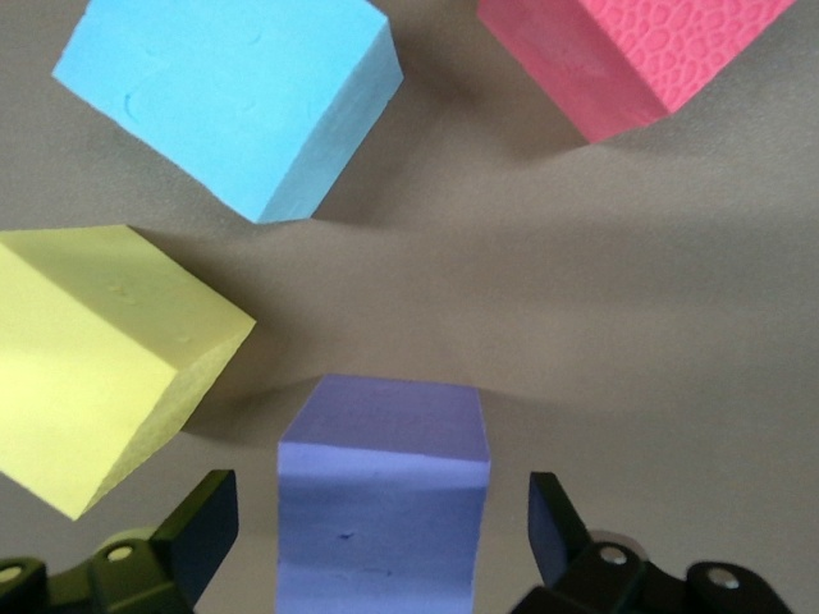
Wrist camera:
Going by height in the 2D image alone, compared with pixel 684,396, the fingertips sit lower.
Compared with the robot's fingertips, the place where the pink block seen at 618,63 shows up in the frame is higher.
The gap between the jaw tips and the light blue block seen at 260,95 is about 126 mm.
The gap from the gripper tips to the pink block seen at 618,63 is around 143 mm.
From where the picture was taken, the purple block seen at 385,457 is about 137 mm away.
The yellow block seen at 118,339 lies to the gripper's left.
